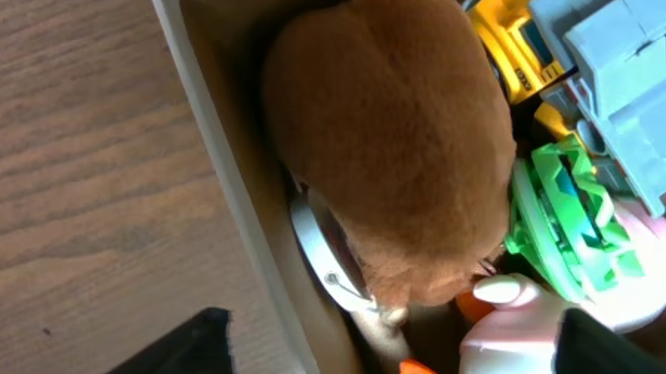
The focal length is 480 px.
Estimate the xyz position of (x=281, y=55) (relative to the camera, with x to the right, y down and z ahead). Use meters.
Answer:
(-0.015, -0.039, 0.143)

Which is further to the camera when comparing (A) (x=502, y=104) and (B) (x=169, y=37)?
(A) (x=502, y=104)

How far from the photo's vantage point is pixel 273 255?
0.397 feet

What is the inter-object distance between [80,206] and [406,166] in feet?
0.535

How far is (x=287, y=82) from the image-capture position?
0.140 metres

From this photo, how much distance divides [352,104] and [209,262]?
0.404ft

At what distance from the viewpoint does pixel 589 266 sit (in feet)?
0.444

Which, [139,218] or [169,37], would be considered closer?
[169,37]

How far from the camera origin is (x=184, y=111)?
0.224m

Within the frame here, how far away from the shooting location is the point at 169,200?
8.83 inches

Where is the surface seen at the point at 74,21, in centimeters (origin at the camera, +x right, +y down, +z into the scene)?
(-11.6, -7.6, 22.7)

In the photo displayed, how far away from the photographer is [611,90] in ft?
0.462

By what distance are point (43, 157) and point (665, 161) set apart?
25.1cm

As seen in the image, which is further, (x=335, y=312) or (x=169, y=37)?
(x=335, y=312)

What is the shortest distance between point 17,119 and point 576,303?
24.4 cm

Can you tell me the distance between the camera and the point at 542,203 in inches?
5.39

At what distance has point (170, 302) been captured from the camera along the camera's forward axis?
0.736 ft

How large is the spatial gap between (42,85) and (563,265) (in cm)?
22.9

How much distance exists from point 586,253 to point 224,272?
15.2cm

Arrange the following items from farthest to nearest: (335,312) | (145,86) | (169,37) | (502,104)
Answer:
(145,86), (335,312), (502,104), (169,37)

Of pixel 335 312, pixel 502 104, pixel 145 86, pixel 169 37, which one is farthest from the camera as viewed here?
pixel 145 86

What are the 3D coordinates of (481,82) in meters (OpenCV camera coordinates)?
(0.044, -0.031, 0.137)

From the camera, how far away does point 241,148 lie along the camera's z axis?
13.1 cm
